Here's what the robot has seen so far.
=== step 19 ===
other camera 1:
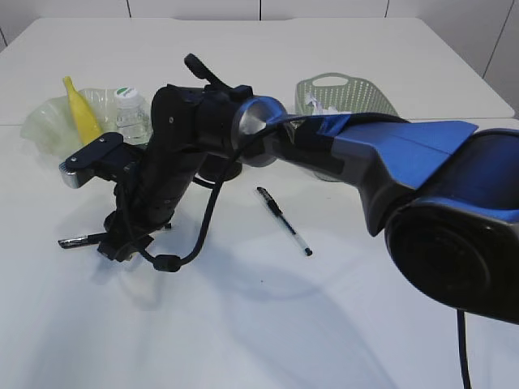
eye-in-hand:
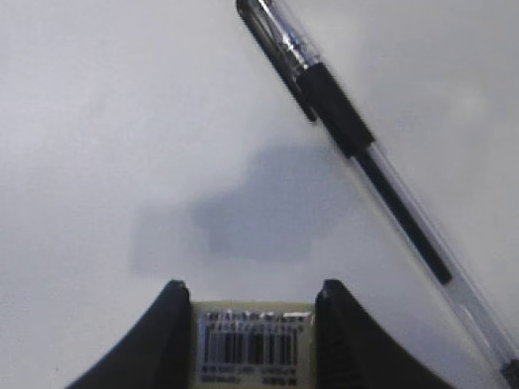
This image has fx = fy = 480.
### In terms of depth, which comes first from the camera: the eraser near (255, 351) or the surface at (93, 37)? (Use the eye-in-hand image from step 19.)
The eraser near (255, 351)

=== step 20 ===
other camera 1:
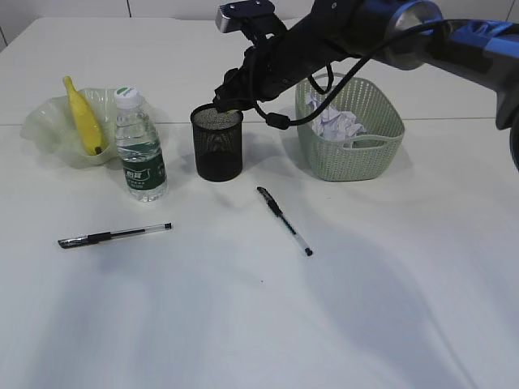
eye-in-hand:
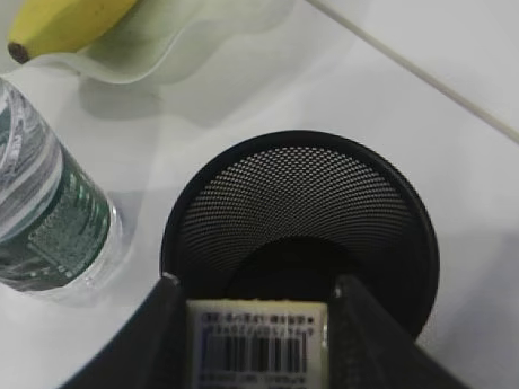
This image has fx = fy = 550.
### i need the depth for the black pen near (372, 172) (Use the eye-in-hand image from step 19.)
Approximately 0.149 meters

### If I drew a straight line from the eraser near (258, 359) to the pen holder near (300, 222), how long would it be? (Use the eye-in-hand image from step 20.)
Approximately 0.147 meters

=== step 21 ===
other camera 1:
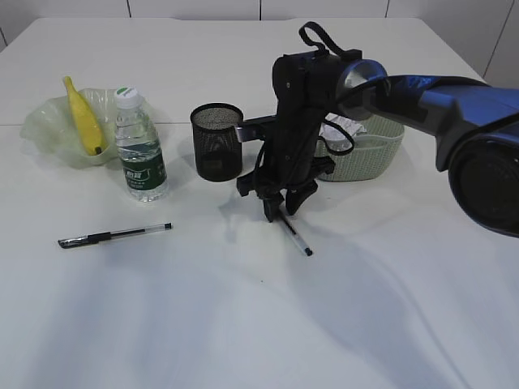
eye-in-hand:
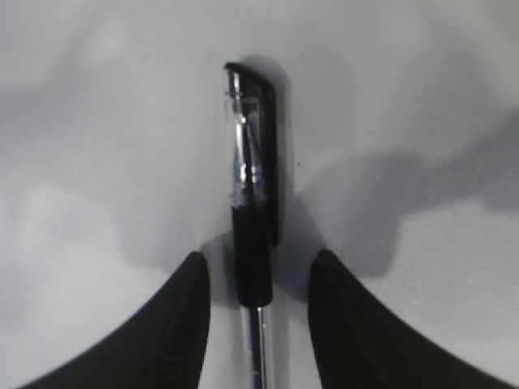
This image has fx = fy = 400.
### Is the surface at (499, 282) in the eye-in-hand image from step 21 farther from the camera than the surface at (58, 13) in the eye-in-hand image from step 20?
Nope

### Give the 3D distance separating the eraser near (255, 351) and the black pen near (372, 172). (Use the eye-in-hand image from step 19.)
Approximately 0.070 meters

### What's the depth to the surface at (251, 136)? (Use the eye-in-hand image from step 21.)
Approximately 0.104 meters

